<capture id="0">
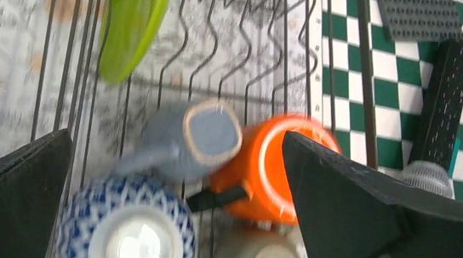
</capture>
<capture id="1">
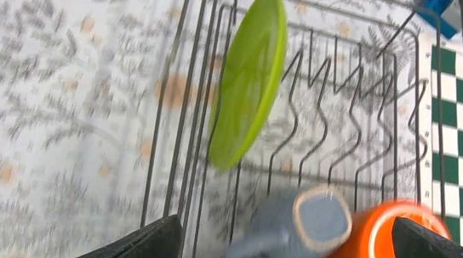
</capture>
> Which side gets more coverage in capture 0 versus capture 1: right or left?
Right
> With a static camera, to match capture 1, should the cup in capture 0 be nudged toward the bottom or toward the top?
Toward the bottom
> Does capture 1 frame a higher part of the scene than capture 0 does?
Yes
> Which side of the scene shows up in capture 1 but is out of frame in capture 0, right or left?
Left
